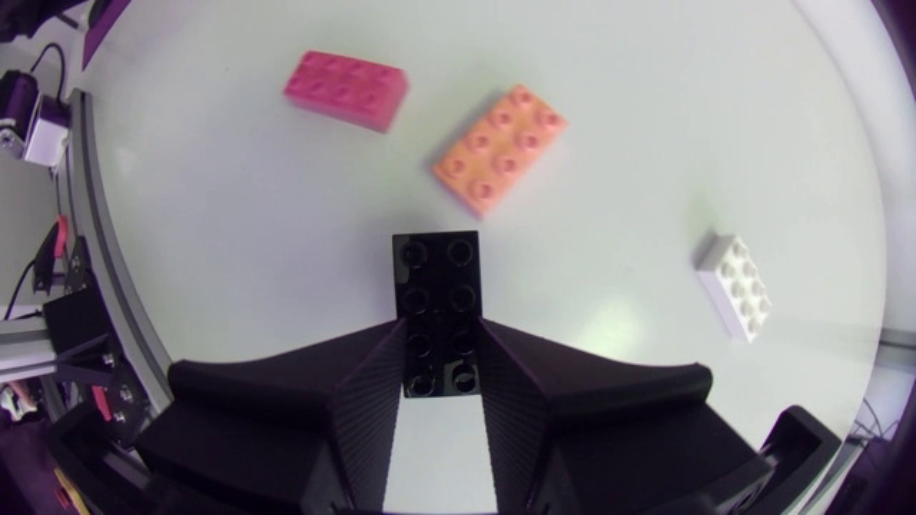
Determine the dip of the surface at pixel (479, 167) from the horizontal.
About 3 deg

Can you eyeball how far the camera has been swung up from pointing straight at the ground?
About 1 deg

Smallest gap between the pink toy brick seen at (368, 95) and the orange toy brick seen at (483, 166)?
About 0.034 metres

